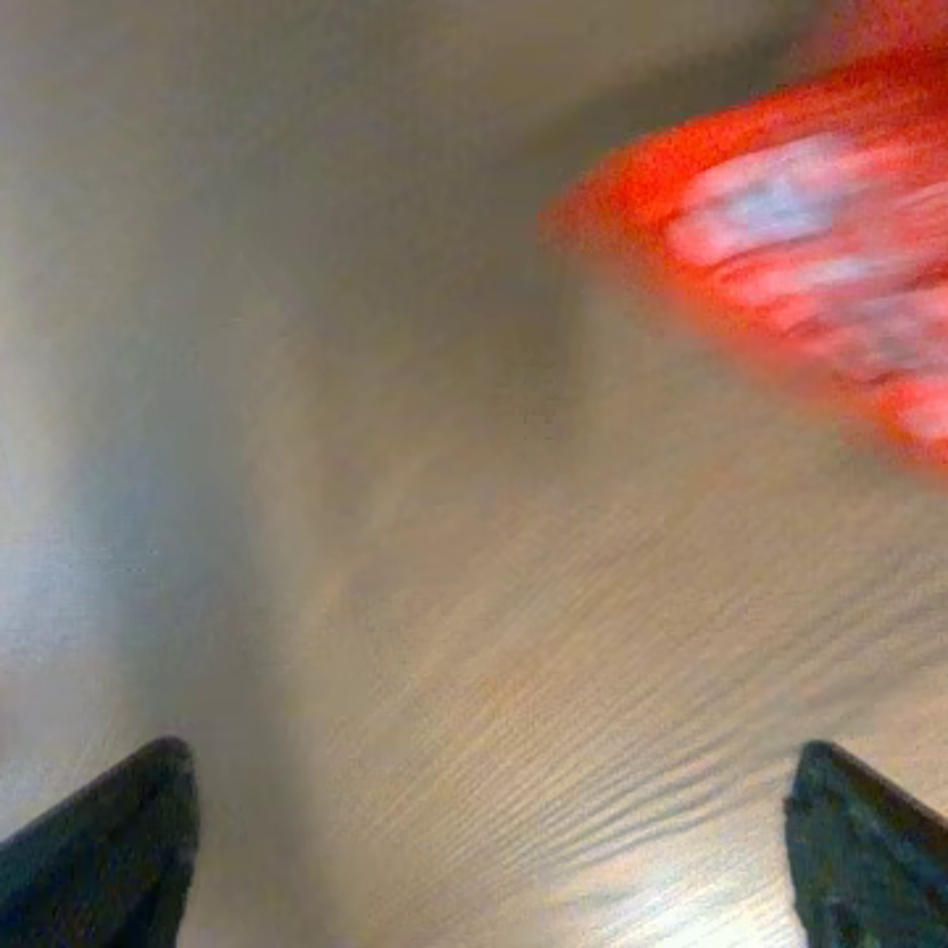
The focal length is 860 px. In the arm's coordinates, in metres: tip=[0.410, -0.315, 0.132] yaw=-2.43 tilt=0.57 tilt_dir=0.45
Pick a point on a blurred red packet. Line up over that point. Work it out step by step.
Blurred red packet: at (917, 264)
Where the gripper would land: (787, 481)
Error right in the image: about 0.026 m
Error up in the image: about 0.053 m
Image right, in the arm's axes = (cos(yaw), sin(yaw)) = (cos(-2.43), sin(-2.43)) = (-0.757, -0.653)
Image up, in the arm's axes = (-sin(yaw), cos(yaw)) = (0.653, -0.757)
Move = error right * image right + error up * image up = 0.026 * (-0.757, -0.653) + 0.053 * (0.653, -0.757) = (0.015, -0.057) m
Goal = tip + move = (0.410, -0.315) + (0.015, -0.057) = (0.425, -0.372) m
Length of the move = sqrt(0.015^2 + (-0.057)^2) = 0.059 m
Already lined up (within 0.02 m)? 0.059 >= 0.02, so no
